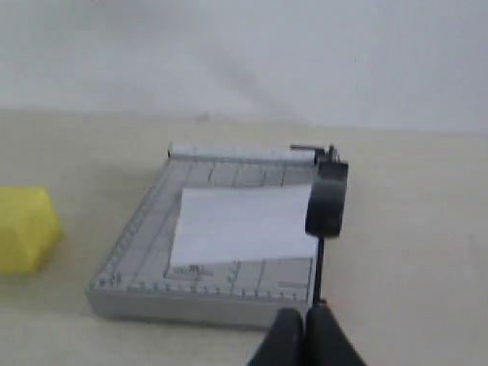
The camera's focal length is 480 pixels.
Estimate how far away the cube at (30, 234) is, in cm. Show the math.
Real span ≈ 8.1 cm
Edge pixels: (30, 187), (30, 273)
Span in the image = 273 - 187 = 86 px
Distance = focal length * real span / span in the image = 480 * 8.1 / 86 = 45.2 cm
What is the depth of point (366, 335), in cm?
38.8
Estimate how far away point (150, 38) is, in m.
0.616
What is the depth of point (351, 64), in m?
0.609
